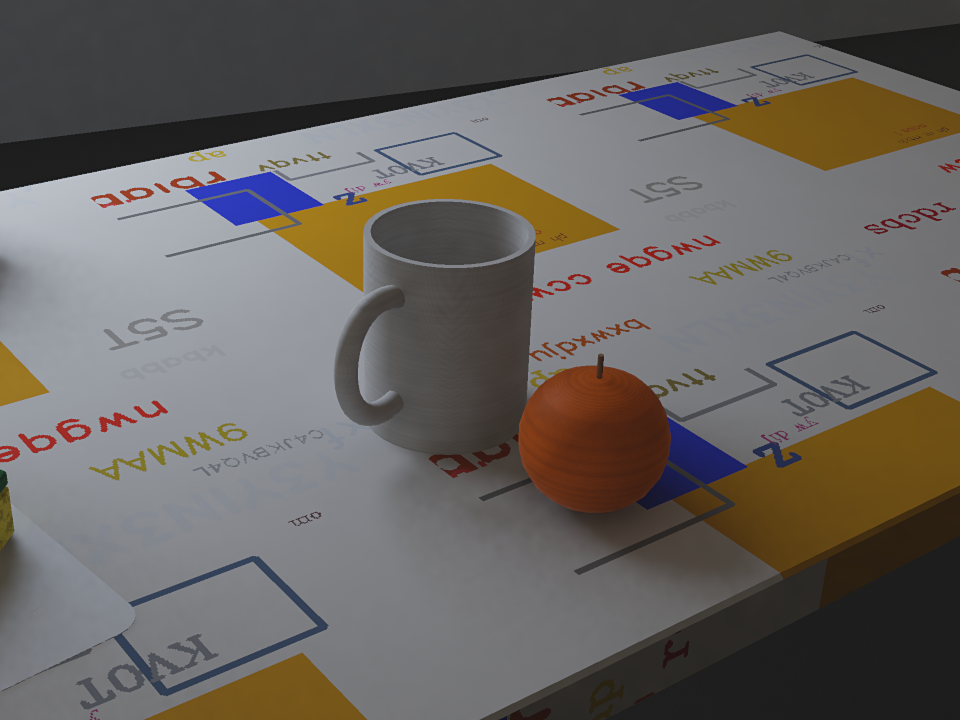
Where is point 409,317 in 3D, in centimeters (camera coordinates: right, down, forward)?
(-2.9, -1.8, 62.6)

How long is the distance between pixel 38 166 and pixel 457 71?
104.9 centimetres

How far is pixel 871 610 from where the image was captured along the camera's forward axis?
1862 millimetres

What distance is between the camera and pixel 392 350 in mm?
638

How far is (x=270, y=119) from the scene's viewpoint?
3.374 meters

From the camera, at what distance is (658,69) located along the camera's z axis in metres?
1.157

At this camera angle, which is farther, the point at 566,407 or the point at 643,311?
the point at 643,311

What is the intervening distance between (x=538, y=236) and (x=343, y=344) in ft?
0.931

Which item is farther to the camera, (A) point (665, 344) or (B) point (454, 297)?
(A) point (665, 344)

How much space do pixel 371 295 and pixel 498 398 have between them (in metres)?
0.078

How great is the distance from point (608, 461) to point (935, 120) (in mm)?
599

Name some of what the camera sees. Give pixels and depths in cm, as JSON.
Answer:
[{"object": "mug", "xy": [441, 327], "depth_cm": 62.4}]

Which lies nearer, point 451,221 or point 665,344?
point 451,221

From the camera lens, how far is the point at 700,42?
3.901 metres

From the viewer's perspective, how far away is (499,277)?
24.43 inches

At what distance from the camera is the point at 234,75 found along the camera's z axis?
132.12 inches

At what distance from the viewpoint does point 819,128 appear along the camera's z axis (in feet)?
3.440

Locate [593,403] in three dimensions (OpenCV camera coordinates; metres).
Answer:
(0.045, 0.017, 0.589)
